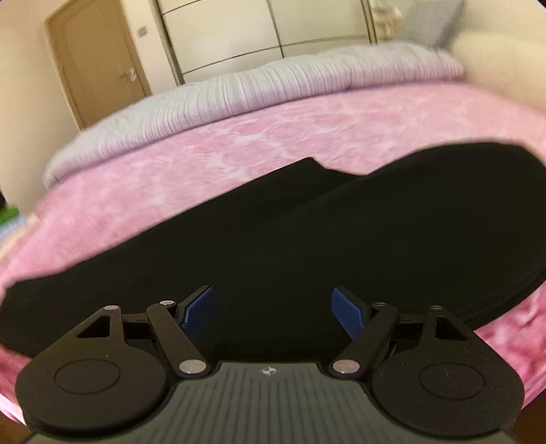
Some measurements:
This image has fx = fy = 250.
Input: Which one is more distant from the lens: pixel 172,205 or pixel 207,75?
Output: pixel 207,75
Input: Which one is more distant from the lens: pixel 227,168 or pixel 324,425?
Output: pixel 227,168
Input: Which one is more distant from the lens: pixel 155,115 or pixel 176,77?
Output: pixel 176,77
